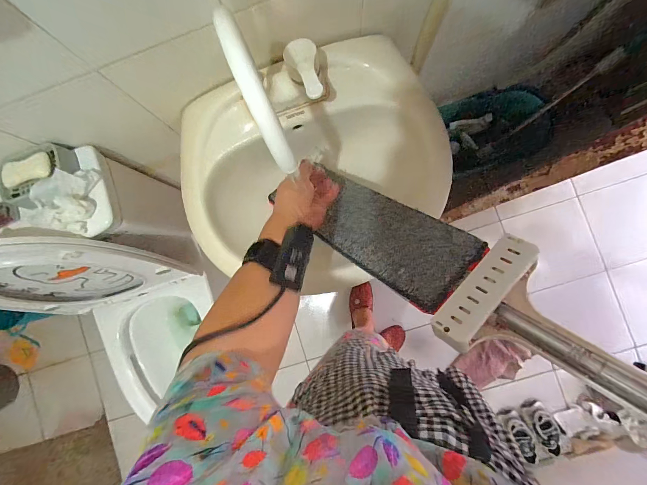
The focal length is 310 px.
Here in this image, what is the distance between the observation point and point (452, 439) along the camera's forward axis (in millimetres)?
315

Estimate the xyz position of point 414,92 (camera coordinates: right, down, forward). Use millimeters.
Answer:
(156, -258, 541)

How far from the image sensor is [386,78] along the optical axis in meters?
0.549

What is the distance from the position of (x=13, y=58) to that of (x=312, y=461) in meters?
0.559

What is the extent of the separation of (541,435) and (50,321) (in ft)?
6.310

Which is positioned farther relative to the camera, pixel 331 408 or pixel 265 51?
pixel 265 51

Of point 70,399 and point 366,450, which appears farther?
point 70,399

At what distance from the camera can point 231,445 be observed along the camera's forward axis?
0.202 metres

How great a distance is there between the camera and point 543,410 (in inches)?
43.55

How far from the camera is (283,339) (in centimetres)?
34.3

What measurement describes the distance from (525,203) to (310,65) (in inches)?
41.52

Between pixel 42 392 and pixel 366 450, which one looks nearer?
pixel 366 450

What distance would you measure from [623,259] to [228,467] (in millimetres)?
1651

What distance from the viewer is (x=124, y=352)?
0.941m

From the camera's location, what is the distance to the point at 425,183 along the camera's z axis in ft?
1.843

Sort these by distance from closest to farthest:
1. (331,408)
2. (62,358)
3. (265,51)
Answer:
(331,408) < (265,51) < (62,358)

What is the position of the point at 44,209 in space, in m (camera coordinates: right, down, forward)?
(-0.498, -0.058, 0.547)

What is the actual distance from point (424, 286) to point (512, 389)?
1138 mm

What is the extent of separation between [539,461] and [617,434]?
0.256m

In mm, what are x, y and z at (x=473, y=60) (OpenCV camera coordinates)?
(462, -561, 977)

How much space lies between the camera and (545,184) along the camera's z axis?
0.567 m

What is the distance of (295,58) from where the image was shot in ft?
1.520

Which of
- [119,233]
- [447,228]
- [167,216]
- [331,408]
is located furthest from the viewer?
[167,216]
